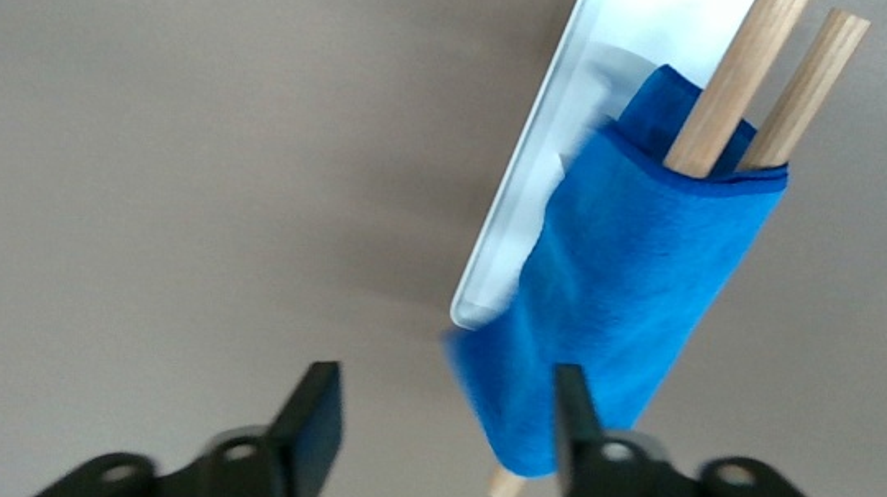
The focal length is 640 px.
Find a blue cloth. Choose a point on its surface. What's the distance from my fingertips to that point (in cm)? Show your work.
Where the fingertips would meet: pixel (444, 421), depth ≈ 16.4 cm
Blue cloth: pixel (641, 243), depth ≈ 22.6 cm
Ahead = object depth − fingertip depth = 22.6 − 16.4 = 6.2 cm
Right of the fingertips ≈ 6.6 cm
Down from the fingertips ≈ -4.0 cm
Distance = √(ahead² + right² + down²) = √(6.2² + 6.6² + (-4.0)²) = 9.9 cm
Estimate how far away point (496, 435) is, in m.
0.28
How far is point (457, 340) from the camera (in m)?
0.31
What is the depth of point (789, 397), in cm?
42.8
